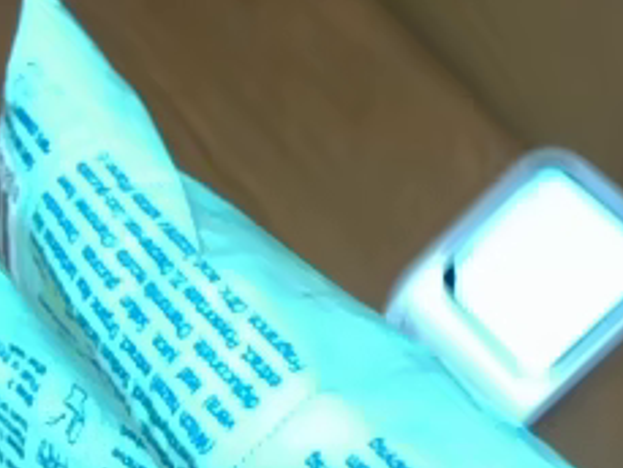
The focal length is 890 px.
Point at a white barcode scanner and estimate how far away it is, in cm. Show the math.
Pixel: (534, 284)
Opposite edges: (466, 214), (604, 353)
Apparent span = √((604 − 466)² + (353 − 214)²) = 196 px
Physical span ≈ 9.5 cm
Distance from the camera = focal length × physical span ÷ apparent span = 890 × 9.5 ÷ 196 = 43.1 cm
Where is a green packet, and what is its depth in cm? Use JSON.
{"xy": [213, 442], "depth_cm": 8.1}
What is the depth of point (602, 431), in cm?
47.2
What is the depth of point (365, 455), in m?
0.077
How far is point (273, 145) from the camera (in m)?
0.538
